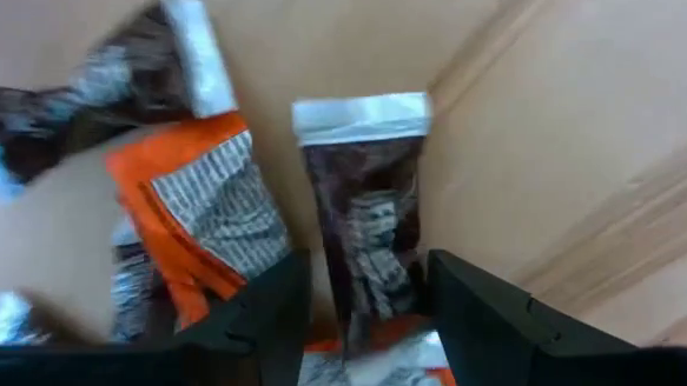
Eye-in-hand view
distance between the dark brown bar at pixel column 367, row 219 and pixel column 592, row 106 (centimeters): 6
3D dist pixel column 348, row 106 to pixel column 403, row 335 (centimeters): 6
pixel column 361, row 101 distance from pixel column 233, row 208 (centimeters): 4
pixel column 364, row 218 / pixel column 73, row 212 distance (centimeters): 10
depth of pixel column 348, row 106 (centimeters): 9
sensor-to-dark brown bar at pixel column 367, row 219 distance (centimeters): 10
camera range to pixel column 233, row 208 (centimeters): 10
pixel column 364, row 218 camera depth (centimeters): 10
